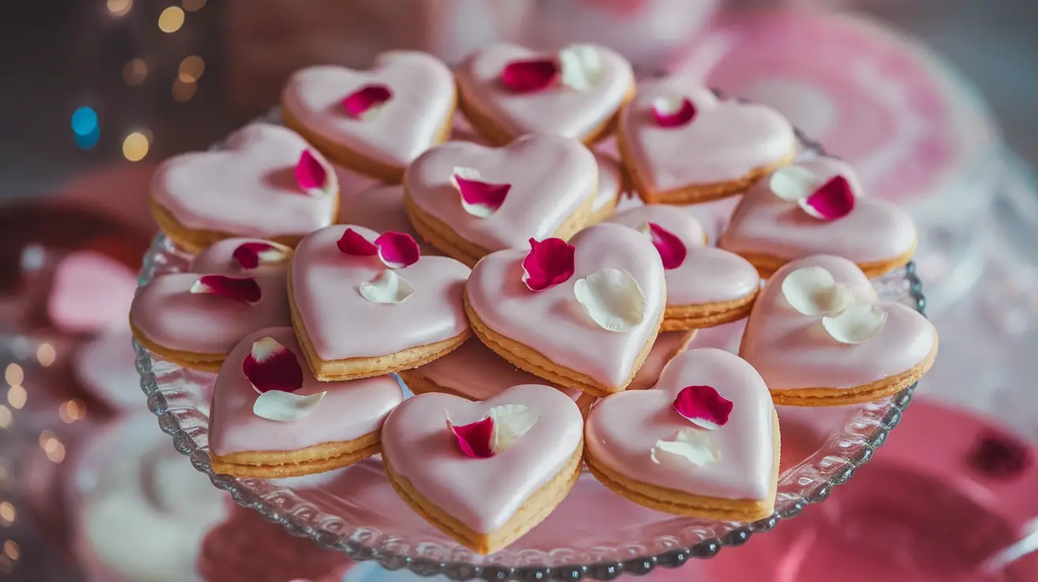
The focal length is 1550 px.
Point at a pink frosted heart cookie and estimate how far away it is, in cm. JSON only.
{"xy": [484, 461], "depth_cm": 47.4}
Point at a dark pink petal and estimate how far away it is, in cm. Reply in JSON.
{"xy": [229, 288], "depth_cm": 52.7}
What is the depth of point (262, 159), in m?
0.57
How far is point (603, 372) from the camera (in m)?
0.49
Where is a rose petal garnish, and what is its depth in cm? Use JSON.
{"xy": [815, 292], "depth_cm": 52.2}
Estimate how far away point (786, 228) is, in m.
0.55
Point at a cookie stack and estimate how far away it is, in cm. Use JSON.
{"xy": [522, 288], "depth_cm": 50.4}
